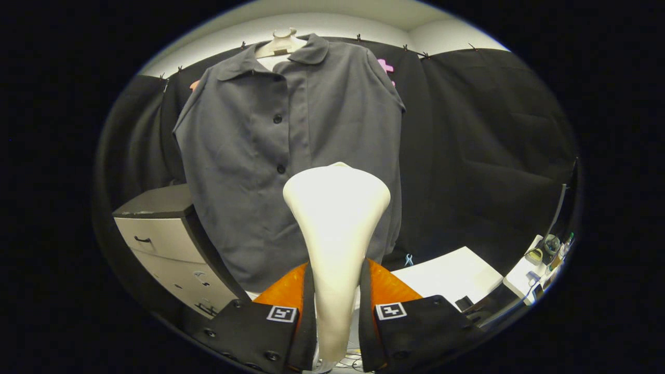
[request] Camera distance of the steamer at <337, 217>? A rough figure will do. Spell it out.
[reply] Fourteen centimetres
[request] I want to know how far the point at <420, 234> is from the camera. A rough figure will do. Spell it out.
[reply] One hundred eighteen centimetres
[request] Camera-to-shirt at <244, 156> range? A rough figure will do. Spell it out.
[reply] Twenty-six centimetres
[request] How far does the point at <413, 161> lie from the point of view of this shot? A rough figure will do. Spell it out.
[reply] One hundred one centimetres
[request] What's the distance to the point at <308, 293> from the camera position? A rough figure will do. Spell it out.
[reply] Nine centimetres
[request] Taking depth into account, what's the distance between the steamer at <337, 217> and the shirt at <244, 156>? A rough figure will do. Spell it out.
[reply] Twenty-three centimetres
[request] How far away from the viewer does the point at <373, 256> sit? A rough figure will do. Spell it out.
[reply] Thirty-six centimetres
